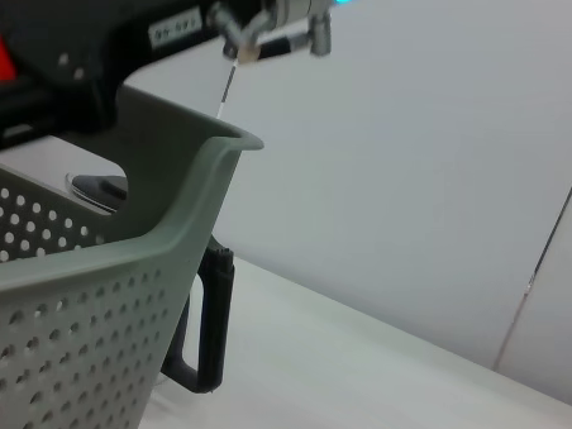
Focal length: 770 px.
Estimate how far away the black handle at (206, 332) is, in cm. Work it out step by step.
Real span ≈ 8.5 cm
Edges: (186, 388), (234, 260)
Apparent span = √((234 − 186)² + (388 − 260)²) = 137 px
Depth = focal length × real span ÷ apparent span = 770 × 8.5 ÷ 137 = 47.8 cm
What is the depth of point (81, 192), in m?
0.47
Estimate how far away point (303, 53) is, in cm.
85.5
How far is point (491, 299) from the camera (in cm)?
82.2
